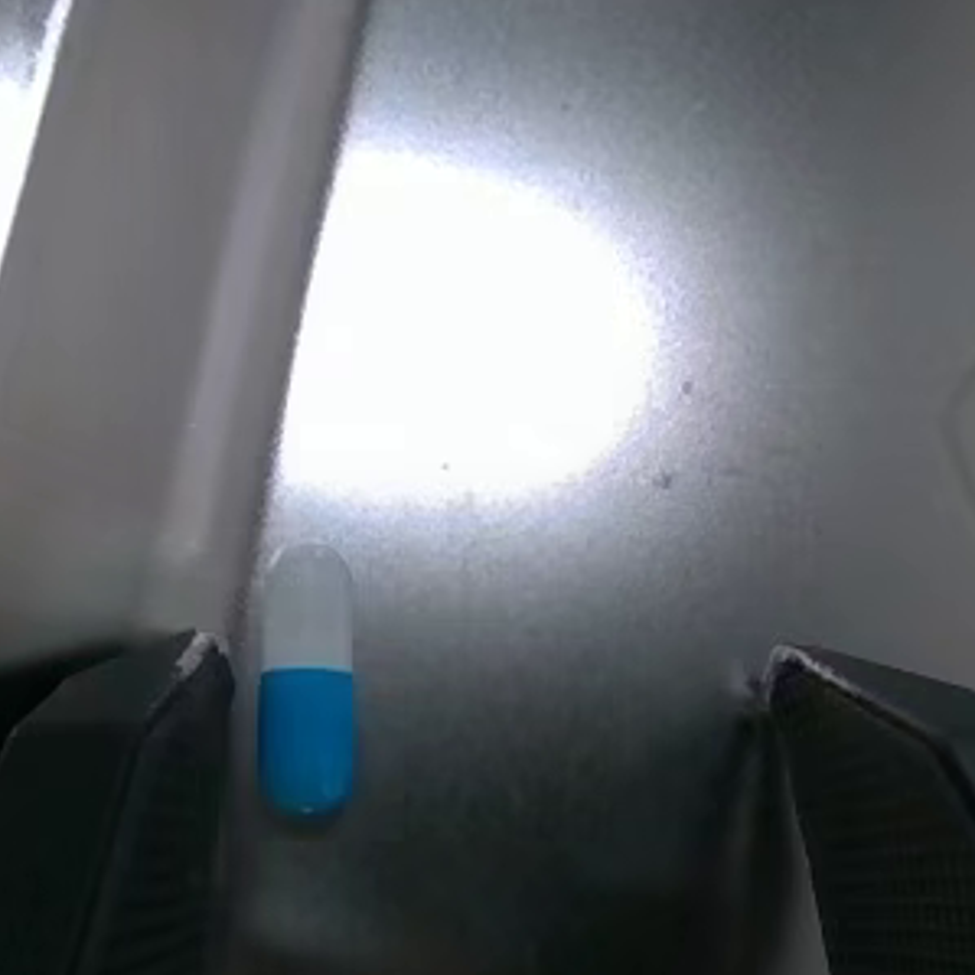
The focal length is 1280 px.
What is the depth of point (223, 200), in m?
0.11
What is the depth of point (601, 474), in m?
0.11
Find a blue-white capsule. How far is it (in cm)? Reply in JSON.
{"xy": [308, 604], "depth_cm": 10.5}
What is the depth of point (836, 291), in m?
0.12
